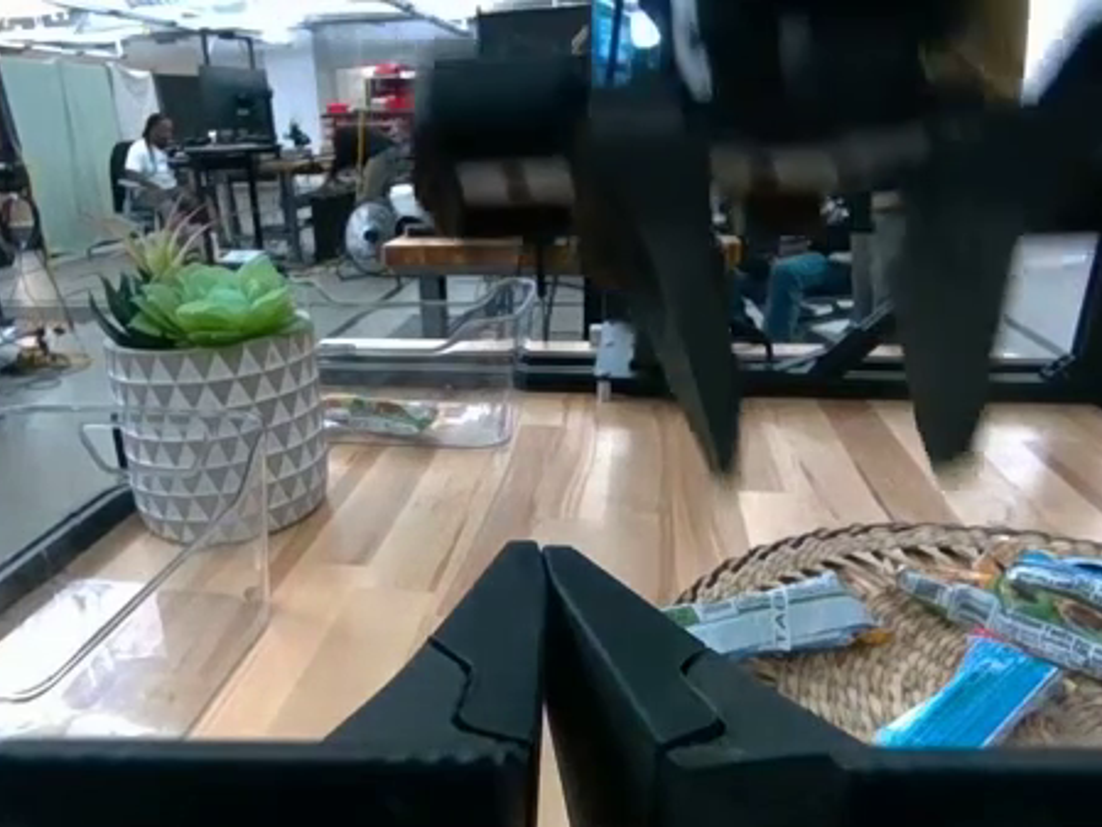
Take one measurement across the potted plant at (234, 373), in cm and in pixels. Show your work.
Physical size: about 12.3 cm
Edge pixels: (115, 401), (314, 356)
Apparent size = sqrt((314 - 115)^2 + (401 - 356)^2) = 204 px
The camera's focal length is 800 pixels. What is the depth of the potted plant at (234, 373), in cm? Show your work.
Depth = focal length * physical size / apparent size = 800 * 12.3 / 204 = 48.2 cm
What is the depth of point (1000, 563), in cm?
41.3
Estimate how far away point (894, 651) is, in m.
0.371
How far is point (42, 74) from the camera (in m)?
4.585
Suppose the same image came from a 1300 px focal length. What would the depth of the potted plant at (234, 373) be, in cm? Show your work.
Depth = focal length * physical size / apparent size = 1300 * 12.3 / 204 = 78.4 cm
